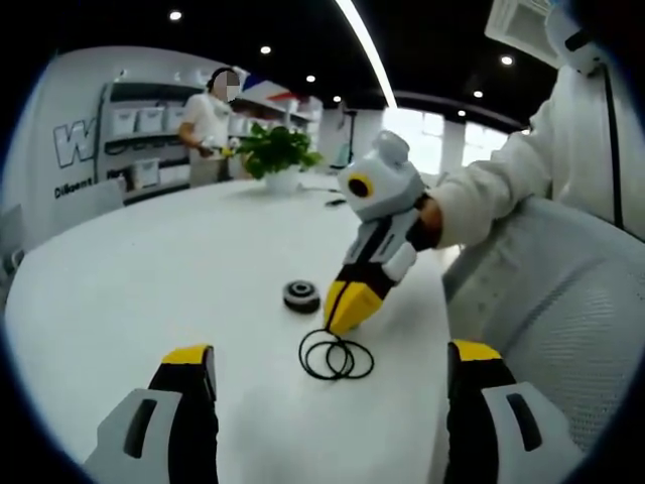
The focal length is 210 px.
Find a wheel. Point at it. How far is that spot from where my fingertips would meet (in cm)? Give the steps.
Where the fingertips would meet: at (333, 348), depth ≈ 11.6 cm
Wheel: at (300, 294), depth ≈ 23.3 cm
Forward = object depth - fingertip depth = 23.3 - 11.6 = 11.7 cm
Right of the fingertips ≈ -3.3 cm
Down from the fingertips ≈ -0.6 cm
Distance = sqrt(forward^2 + right^2 + down^2) = sqrt(11.7^2 + (-3.3)^2 + (-0.6)^2) = 12.2 cm
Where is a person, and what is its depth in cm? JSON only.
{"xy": [213, 121], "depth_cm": 118.3}
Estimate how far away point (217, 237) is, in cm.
40.4
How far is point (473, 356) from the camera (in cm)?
7.3
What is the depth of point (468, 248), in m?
0.308
